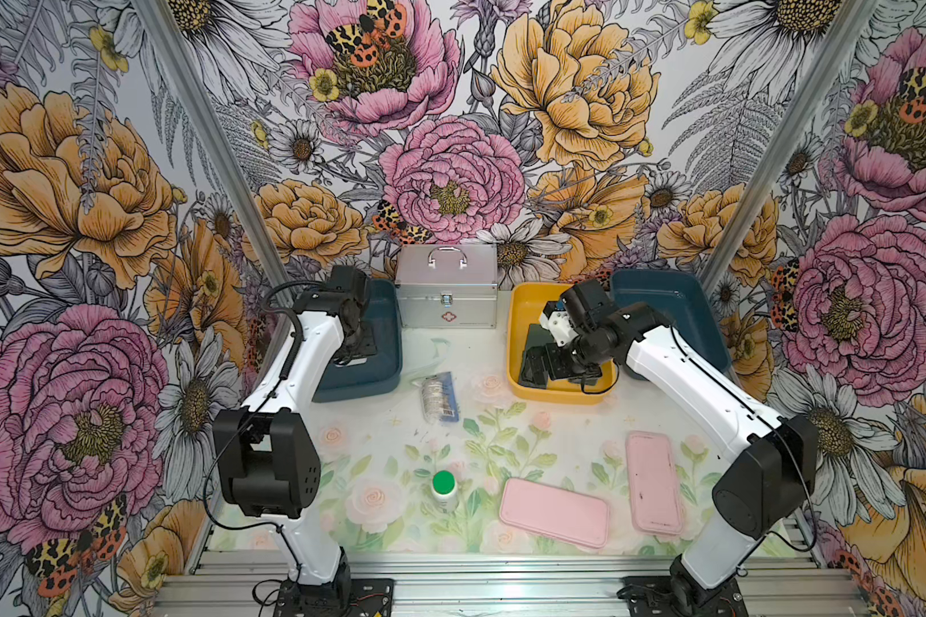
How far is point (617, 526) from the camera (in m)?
0.831
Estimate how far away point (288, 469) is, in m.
0.500
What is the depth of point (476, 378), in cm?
105.7
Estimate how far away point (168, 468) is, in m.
0.788
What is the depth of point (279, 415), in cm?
48.5
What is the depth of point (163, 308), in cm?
77.9
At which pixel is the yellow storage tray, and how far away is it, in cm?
(522, 308), 118.1 cm
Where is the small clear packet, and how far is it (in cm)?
(439, 402), 98.4 cm
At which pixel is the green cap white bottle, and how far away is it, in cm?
(444, 486), 79.1 cm
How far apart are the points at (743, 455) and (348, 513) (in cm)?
70.2
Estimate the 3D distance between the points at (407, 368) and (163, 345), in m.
0.495
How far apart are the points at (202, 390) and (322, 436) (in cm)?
25.7
